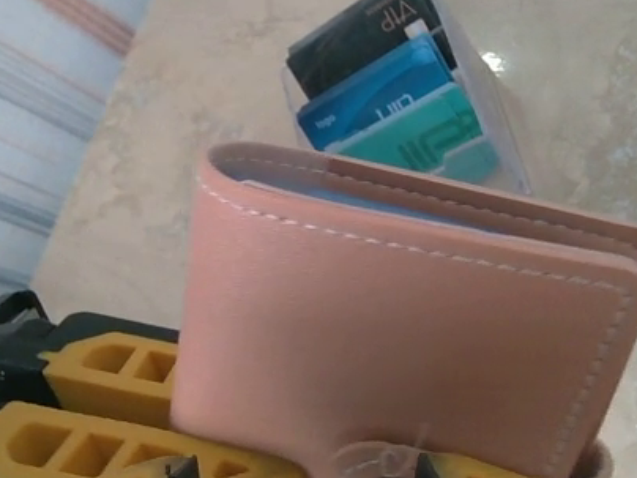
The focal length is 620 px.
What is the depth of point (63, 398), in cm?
14.0
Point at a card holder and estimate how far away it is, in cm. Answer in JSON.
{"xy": [382, 314], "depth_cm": 9.3}
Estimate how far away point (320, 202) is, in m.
0.09
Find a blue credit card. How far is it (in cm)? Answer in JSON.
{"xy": [410, 70], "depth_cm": 32.7}
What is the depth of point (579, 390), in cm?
9.0
